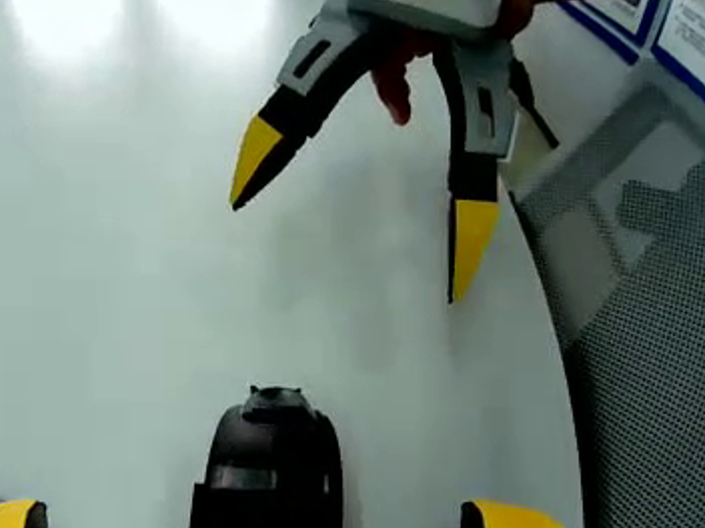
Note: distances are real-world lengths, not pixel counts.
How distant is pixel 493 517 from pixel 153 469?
0.157 metres

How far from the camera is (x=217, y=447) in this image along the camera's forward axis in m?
0.114

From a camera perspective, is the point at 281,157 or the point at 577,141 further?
the point at 577,141

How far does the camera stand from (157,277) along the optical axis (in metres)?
0.237

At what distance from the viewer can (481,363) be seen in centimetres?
24.4

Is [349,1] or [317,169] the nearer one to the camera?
[349,1]

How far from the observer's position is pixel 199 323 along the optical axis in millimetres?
224

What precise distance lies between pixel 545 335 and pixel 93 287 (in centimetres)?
29.8

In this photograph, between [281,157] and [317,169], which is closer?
[281,157]

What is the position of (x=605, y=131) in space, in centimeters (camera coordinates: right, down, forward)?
(20.6, -11.0, 28.4)

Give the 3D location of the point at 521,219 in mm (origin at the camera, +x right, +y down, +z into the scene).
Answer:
(153, -43, 358)

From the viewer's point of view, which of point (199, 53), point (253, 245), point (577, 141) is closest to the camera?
point (253, 245)

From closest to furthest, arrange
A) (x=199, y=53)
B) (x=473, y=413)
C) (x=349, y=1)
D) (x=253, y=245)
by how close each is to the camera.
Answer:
(x=349, y=1) < (x=473, y=413) < (x=253, y=245) < (x=199, y=53)

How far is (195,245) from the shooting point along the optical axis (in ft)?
0.845

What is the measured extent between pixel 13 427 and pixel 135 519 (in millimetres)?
89

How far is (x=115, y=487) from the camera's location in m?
0.158

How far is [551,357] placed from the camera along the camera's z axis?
0.258m

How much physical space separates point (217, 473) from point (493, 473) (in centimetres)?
16.2

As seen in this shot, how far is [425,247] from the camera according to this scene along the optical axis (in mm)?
295

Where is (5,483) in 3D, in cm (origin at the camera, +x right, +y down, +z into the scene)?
(-17.5, 11.0, 13.9)

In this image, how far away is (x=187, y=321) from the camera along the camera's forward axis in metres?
0.223

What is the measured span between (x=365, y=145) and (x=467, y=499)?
0.284 m

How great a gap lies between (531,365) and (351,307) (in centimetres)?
12.4
